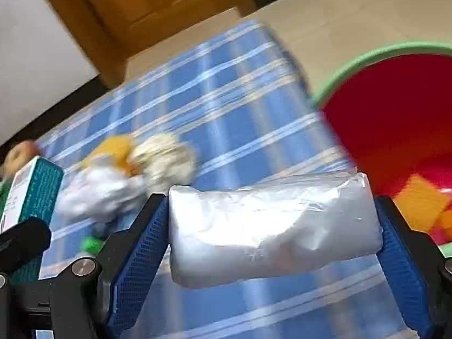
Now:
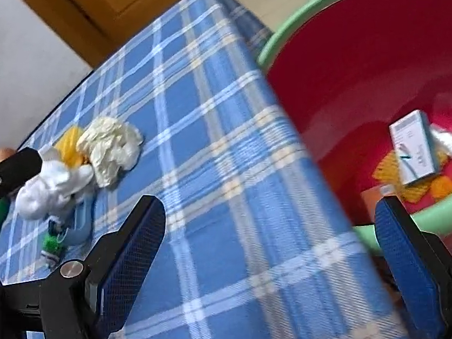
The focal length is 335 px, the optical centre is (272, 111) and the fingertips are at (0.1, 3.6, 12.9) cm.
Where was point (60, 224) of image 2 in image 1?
[101, 228]
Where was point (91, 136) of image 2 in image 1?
[152, 150]
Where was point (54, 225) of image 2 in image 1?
[95, 228]
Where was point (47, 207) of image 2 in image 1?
[94, 211]
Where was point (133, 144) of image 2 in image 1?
[193, 163]
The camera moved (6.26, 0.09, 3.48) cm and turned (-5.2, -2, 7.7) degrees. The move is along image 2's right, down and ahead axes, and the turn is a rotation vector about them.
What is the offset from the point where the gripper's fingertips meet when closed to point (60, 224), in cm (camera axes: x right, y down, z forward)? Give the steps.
In image 1: (101, 228)
Lens distortion: too large to triangulate
Depth ≈ 25.6 cm
Right of the camera ≈ -20.0 cm
Down from the camera ≈ 10.7 cm
From the fingertips = (right, down, depth) - fingertips = (-20.0, 10.7, 25.6) - (0.1, 3.6, 12.9) = (-20.1, 7.1, 12.7) cm
Between the fingers? no
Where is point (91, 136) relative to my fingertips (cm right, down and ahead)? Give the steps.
In image 1: (152, 150)
Lens distortion: too large to triangulate
Depth ≈ 25.5 cm
Right of the camera ≈ -15.4 cm
Down from the camera ≈ 2.1 cm
From the fingertips = (right, down, depth) - fingertips = (-15.4, 2.1, 25.5) - (0.1, 3.6, 12.9) = (-15.5, -1.5, 12.6) cm
Between the fingers? no
